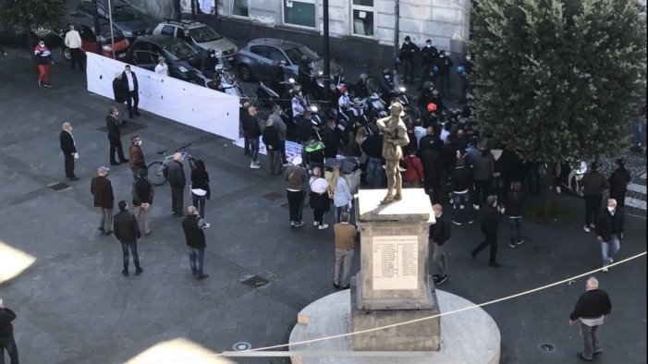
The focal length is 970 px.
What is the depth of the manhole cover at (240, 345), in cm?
1451.2
